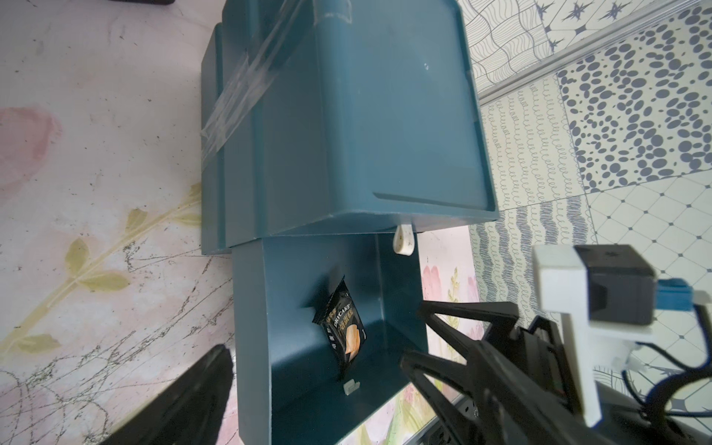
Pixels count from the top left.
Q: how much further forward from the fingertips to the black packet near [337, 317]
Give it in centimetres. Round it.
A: 13
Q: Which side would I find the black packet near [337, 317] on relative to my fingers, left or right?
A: left
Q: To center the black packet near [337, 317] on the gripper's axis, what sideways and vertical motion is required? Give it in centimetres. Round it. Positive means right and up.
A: (-1, -12)
